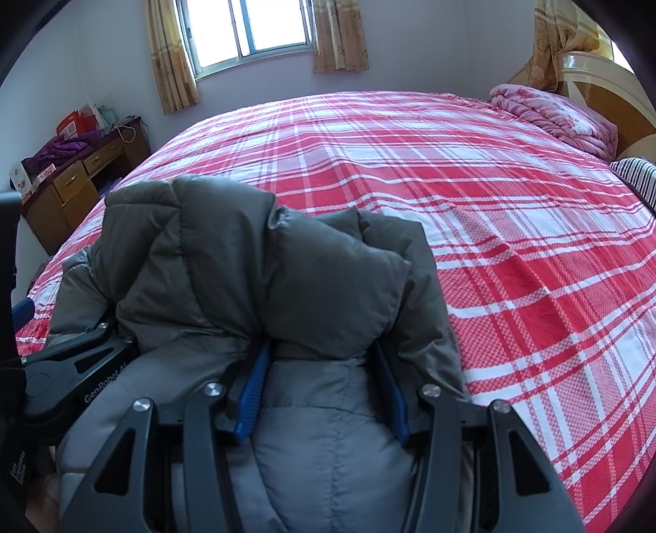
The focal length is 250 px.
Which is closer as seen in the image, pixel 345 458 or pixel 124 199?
pixel 345 458

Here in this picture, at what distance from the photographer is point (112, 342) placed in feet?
0.323

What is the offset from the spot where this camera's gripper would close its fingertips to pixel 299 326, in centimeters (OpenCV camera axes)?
(-0.9, -1.7, -2.6)

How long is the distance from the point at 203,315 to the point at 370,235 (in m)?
0.094

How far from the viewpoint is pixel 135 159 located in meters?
1.481

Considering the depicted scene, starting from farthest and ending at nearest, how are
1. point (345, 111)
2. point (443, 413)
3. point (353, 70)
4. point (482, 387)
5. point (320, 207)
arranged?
point (353, 70) → point (345, 111) → point (320, 207) → point (482, 387) → point (443, 413)

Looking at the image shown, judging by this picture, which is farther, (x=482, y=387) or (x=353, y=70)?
(x=353, y=70)

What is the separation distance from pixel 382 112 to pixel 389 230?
0.543 meters

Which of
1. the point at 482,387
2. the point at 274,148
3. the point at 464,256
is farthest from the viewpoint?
the point at 274,148

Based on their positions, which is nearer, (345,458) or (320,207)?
(345,458)

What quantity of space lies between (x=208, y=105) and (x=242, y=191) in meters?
2.154

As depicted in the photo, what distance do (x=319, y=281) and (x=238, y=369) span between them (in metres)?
0.047

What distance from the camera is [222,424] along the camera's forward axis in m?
0.062

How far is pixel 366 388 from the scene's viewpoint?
0.094 metres

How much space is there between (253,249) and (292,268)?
1.9 cm

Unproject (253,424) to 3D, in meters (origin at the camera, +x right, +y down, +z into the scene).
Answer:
(-0.023, 0.050, 0.074)

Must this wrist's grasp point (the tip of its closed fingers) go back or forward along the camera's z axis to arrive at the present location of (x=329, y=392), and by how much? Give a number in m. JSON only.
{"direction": "back", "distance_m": 0.036}

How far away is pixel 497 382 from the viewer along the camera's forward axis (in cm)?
9.9

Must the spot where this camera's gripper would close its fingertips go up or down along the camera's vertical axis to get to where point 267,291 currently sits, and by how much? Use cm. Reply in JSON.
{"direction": "up", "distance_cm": 3.1}

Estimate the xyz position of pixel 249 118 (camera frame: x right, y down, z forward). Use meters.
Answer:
(-0.223, -0.516, 0.658)

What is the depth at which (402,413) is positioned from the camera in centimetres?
6.7

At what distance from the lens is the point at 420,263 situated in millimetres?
120

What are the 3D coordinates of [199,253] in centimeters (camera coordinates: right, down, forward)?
(-5.1, -1.1, 9.7)

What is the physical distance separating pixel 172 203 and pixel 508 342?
191 millimetres

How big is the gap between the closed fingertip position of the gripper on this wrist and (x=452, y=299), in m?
0.085

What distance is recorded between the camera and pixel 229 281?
10.0 cm

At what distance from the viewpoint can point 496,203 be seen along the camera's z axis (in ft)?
0.660
